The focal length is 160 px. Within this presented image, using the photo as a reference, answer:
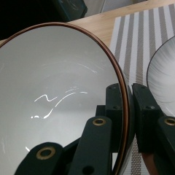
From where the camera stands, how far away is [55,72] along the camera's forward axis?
179 millimetres

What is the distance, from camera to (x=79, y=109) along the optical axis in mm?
174

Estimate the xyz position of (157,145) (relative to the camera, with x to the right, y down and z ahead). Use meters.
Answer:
(0.032, 0.027, 0.068)

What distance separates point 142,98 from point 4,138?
0.528 ft

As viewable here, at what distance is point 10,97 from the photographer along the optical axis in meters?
0.191

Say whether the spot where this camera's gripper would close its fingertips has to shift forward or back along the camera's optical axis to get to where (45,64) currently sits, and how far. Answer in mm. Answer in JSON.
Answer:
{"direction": "forward", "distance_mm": 69}

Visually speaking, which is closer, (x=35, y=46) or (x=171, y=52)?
(x=35, y=46)

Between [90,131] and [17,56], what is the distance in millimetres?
145

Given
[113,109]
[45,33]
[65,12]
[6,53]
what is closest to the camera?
[113,109]

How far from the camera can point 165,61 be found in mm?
220

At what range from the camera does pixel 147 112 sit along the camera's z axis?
0.234 feet

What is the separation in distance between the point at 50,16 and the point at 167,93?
1.459m

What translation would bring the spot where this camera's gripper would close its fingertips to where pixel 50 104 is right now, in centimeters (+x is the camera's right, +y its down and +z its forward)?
(-6.8, 1.3, 8.0)

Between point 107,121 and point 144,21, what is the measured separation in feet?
1.079

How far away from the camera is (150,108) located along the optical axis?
0.239 ft

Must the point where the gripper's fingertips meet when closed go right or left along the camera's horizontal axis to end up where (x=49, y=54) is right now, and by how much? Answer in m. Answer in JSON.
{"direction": "left", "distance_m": 0.066}

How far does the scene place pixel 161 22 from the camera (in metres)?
0.307

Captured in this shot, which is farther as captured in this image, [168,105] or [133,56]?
[133,56]

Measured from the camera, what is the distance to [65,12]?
61.76 inches

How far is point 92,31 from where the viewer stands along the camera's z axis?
40.2 cm

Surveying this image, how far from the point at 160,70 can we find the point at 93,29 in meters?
0.243

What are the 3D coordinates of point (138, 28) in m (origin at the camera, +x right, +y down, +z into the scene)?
(0.109, -0.129, 0.329)

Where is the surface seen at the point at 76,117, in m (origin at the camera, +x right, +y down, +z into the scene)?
(-0.011, 0.032, 0.174)

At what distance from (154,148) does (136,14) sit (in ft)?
1.198

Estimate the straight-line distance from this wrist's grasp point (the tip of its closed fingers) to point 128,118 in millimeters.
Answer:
34

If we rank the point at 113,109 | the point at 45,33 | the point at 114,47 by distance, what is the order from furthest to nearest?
1. the point at 114,47
2. the point at 45,33
3. the point at 113,109

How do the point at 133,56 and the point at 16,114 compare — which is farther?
the point at 133,56
